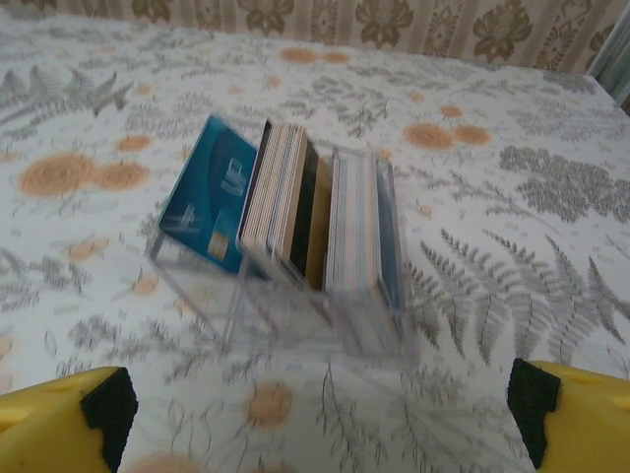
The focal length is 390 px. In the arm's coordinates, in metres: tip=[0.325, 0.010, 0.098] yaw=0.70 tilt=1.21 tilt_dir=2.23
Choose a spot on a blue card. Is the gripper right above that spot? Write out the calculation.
Blue card: at (210, 192)
Where the gripper would land: (305, 470)
Error right in the picture ≈ -0.047 m
Error up in the picture ≈ 0.096 m
Picture right, in the arm's axes = (cos(yaw), sin(yaw)) = (cos(0.70), sin(0.70)) = (0.765, 0.644)
Picture up, in the arm's axes = (-sin(yaw), cos(yaw)) = (-0.644, 0.765)
Move = error right × picture right + error up × picture up = -0.047 × (0.765, 0.644) + 0.096 × (-0.644, 0.765) = (-0.098, 0.043) m
Goal = tip + move = (0.325, 0.010) + (-0.098, 0.043) = (0.227, 0.053) m
Length of the move = √((-0.098)² + 0.043²) = 0.107 m
Lined up (within 0.02 m)? 0.107 ≥ 0.02, so no
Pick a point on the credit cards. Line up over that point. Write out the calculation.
Credit cards: at (286, 202)
Where the gripper would land: (305, 470)
Error right in the picture ≈ -0.012 m
Error up in the picture ≈ 0.083 m
Picture right, in the arm's axes = (cos(yaw), sin(yaw)) = (cos(0.70), sin(0.70)) = (0.765, 0.644)
Picture up, in the arm's axes = (-sin(yaw), cos(yaw)) = (-0.644, 0.765)
Move = error right × picture right + error up × picture up = -0.012 × (0.765, 0.644) + 0.083 × (-0.644, 0.765) = (-0.063, 0.056) m
Goal = tip + move = (0.325, 0.010) + (-0.063, 0.056) = (0.262, 0.066) m
Length of the move = √((-0.063)² + 0.056²) = 0.084 m
Lined up before the move (within 0.02 m)? 0.084 ≥ 0.02, so no
